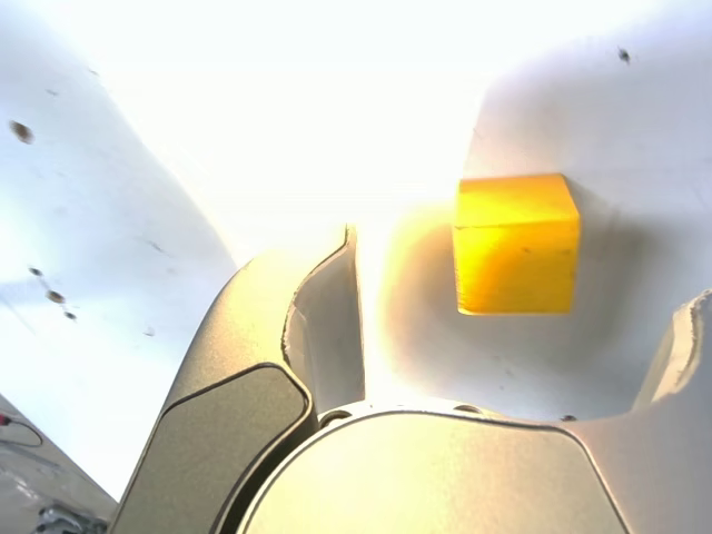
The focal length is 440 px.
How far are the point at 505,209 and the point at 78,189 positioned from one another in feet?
0.71

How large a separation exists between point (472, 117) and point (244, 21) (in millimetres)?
94

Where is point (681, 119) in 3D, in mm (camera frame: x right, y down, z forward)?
(114, -51, 149)

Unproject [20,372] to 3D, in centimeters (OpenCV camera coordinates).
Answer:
(-27.9, 8.8, 36.1)

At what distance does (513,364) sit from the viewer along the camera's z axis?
9.04 inches

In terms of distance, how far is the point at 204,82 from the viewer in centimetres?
18.1

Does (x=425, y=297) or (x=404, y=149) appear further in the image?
(x=425, y=297)

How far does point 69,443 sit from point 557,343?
45.5 cm

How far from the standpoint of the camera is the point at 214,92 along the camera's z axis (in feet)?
0.60

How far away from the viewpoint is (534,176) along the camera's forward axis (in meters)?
0.17

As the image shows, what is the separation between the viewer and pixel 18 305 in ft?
1.00

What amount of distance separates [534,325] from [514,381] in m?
0.04

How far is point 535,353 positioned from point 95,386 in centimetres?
33.0

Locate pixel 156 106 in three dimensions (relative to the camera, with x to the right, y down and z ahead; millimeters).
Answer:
(-88, -72, 192)

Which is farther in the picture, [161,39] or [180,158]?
[180,158]

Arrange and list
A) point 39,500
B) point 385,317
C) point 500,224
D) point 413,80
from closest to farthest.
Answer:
point 500,224 → point 413,80 → point 385,317 → point 39,500

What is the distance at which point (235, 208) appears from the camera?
21.4cm

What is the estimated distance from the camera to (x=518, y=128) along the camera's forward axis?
0.535 feet

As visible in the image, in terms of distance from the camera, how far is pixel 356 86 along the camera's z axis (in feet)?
0.55

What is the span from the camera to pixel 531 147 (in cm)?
16.6

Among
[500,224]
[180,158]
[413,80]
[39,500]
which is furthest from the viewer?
[39,500]

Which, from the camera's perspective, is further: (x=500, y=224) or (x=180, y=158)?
(x=180, y=158)

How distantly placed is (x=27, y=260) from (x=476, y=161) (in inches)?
10.96
